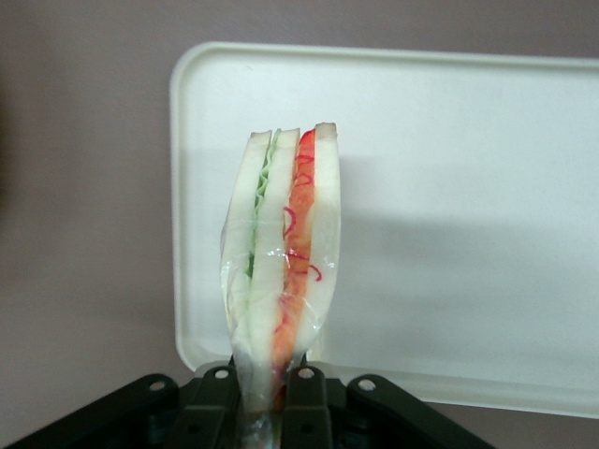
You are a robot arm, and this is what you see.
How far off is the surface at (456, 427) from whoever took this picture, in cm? 9.2 cm
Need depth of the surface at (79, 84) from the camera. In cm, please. 27.6 cm
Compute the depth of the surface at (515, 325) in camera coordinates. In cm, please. 28.9 cm
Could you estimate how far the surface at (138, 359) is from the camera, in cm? 32.6 cm
